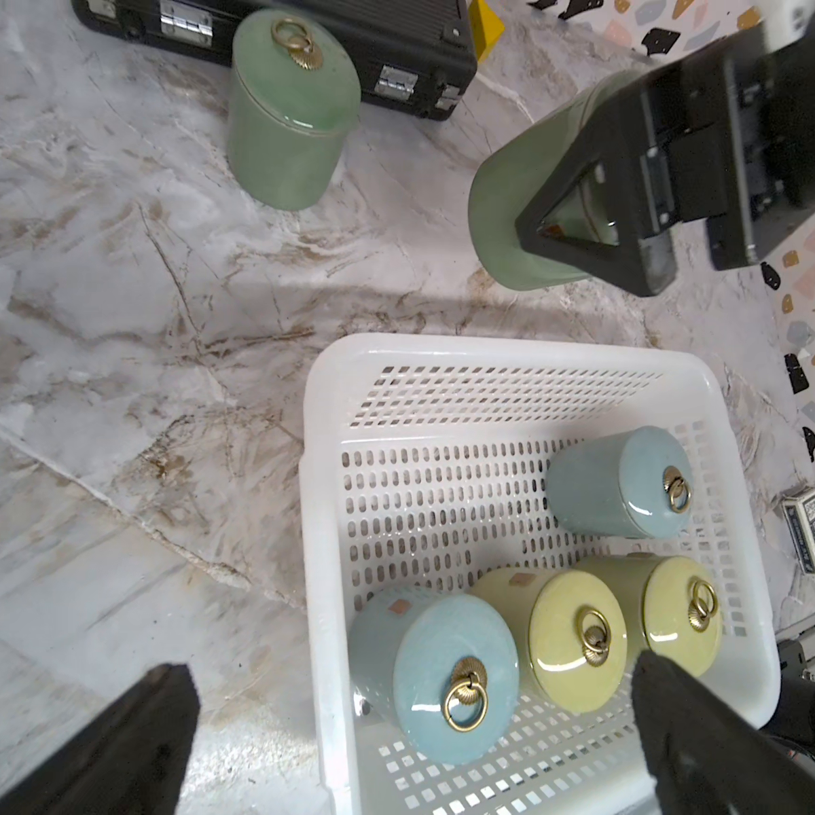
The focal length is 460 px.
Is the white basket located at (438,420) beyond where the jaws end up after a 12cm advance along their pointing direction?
Yes.
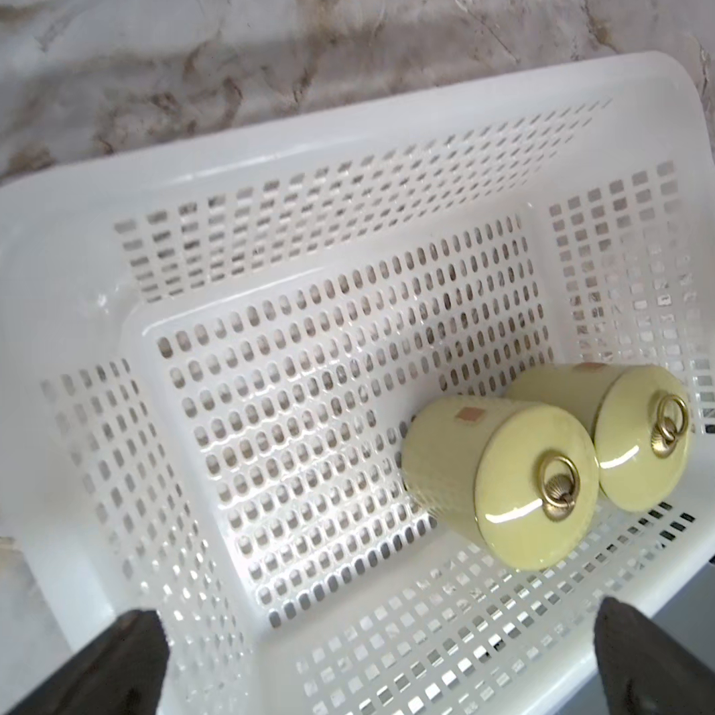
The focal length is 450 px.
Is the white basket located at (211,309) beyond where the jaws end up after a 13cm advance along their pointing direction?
Yes.
